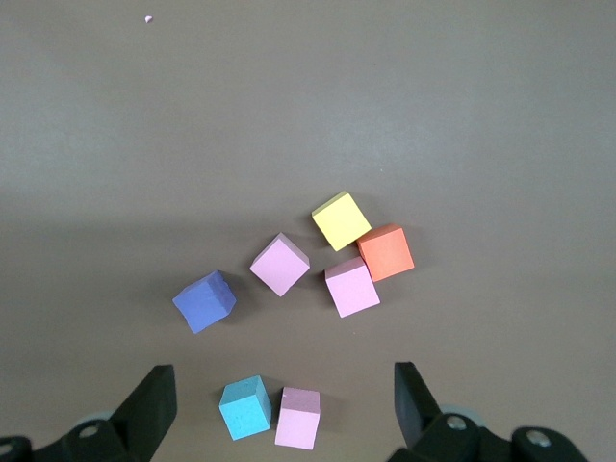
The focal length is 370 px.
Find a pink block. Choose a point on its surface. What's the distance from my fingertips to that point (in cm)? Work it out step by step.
Where the fingertips would meet: pixel (285, 368), depth: about 16.4 cm
Pink block: pixel (349, 281), depth: about 51.4 cm
Ahead = object depth - fingertip depth = 51.4 - 16.4 = 35.0 cm
Right of the fingertips: about 6.5 cm
Down from the fingertips: about 0.8 cm
Total distance = sqrt(ahead^2 + right^2 + down^2) = sqrt(35.0^2 + 6.5^2 + 0.8^2) = 35.6 cm
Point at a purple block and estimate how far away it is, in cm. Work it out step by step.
Pixel: (208, 300)
Edges: (183, 315), (229, 288)
Span in pixels = sqrt((229 - 183)^2 + (315 - 288)^2) = 53 px
Real span: about 7.8 cm
Distance from the camera = focal length * real span / span in pixels = 370 * 7.8 / 53 = 54.5 cm
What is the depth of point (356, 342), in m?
0.594
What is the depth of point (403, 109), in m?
0.538
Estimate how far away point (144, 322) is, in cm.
58.9
